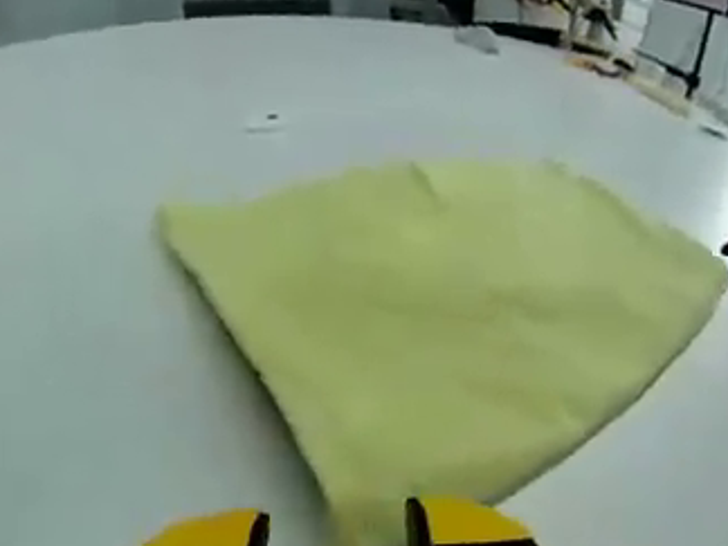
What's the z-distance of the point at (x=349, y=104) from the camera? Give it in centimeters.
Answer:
46.9 centimeters
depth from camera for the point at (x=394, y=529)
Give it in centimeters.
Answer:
13.7 centimeters
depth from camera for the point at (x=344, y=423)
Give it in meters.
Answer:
0.163 meters
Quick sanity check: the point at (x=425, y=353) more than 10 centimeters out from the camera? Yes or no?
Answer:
Yes
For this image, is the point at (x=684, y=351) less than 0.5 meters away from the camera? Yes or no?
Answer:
Yes
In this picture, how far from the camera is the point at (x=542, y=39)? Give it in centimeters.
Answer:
139.9 centimeters
